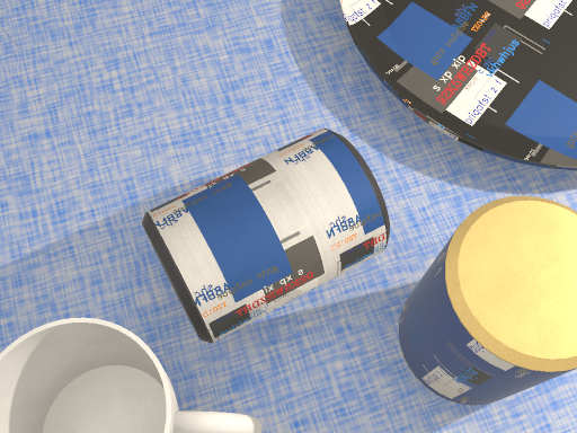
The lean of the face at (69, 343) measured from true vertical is 3°.
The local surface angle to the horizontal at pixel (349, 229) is 46°.
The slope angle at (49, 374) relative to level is 85°.
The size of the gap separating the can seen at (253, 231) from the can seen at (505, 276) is 2.4 centimeters.
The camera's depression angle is 67°.
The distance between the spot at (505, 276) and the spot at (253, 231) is 11.3 centimeters.
